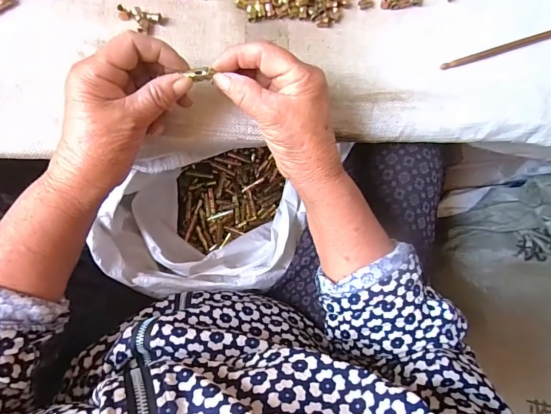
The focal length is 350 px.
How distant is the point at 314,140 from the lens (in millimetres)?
260

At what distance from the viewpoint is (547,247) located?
582mm

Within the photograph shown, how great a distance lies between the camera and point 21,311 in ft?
0.819

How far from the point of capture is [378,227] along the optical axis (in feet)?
0.976

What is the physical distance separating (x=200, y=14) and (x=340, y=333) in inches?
12.86

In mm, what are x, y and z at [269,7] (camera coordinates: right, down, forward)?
(-6, -192, 343)

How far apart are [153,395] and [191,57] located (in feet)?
0.917

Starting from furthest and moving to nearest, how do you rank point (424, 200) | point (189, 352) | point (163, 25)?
1. point (424, 200)
2. point (163, 25)
3. point (189, 352)

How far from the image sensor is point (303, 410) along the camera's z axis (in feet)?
0.739

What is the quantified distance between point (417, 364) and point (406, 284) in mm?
63

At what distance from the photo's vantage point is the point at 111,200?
0.381 metres

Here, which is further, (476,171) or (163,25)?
(476,171)

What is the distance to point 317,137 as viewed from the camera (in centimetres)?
26.0

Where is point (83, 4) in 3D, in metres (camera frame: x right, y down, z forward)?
(-0.177, -0.186, 0.331)

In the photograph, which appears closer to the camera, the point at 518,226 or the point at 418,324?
the point at 418,324

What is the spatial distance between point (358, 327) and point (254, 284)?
145mm

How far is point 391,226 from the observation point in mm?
371

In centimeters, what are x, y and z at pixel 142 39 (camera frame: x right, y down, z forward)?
(-9.3, -11.6, 24.9)

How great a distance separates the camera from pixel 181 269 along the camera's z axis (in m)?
0.439

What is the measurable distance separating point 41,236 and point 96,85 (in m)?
0.110

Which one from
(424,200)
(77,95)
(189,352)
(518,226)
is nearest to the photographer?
(77,95)

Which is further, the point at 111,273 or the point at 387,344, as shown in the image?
the point at 111,273

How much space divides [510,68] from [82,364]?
0.503 meters
